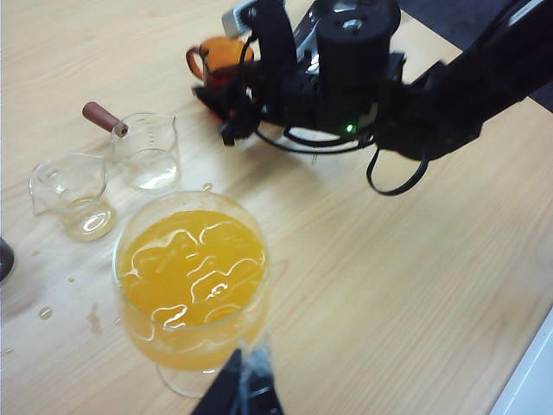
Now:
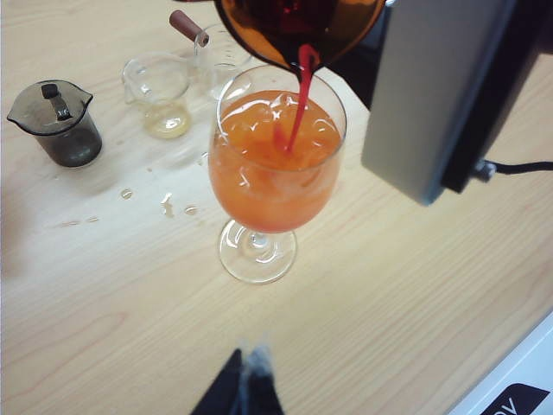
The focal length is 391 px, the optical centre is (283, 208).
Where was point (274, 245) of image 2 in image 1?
hidden
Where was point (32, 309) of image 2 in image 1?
out of view
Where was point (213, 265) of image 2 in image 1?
[154, 384]
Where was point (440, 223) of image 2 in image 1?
[393, 289]
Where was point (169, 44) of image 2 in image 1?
[87, 135]
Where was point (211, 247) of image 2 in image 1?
[149, 362]
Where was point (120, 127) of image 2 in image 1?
[34, 235]
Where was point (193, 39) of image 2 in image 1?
[110, 130]
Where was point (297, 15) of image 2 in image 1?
moved
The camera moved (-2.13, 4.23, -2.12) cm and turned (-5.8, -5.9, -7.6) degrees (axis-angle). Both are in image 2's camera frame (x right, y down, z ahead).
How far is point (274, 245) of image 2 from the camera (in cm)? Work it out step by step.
Match in image 1: hidden, so can't triangulate
Depth: about 37.0 cm
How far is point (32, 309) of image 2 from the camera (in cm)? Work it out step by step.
Match in image 1: out of view, so can't triangulate
Depth: about 32.4 cm
